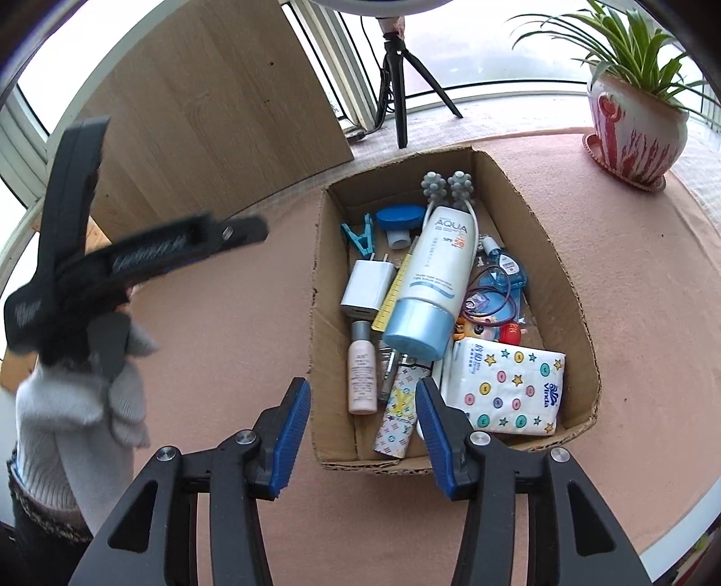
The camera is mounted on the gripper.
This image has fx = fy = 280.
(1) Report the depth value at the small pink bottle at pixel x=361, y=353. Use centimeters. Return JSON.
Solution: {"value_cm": 20.4}
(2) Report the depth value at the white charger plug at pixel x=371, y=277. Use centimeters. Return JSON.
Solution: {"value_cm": 22.9}
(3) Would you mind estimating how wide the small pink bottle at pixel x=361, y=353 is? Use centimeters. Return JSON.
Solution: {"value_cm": 2.0}
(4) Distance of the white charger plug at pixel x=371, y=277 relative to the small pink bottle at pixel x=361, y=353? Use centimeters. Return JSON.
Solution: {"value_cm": 6.4}
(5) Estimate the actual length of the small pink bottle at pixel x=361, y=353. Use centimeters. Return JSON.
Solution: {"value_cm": 7.1}
